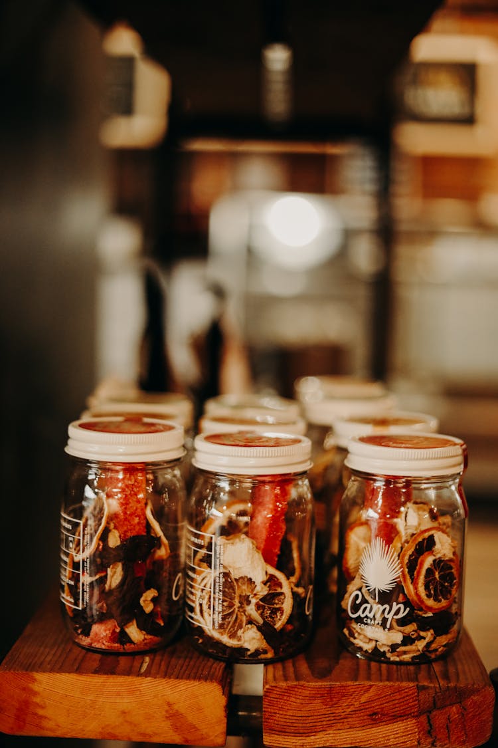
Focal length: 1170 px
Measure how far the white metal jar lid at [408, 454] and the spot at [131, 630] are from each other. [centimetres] 19.8
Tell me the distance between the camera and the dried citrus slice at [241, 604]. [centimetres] 68.8
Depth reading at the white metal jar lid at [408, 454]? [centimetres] 70.1
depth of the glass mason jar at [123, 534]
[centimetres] 70.1
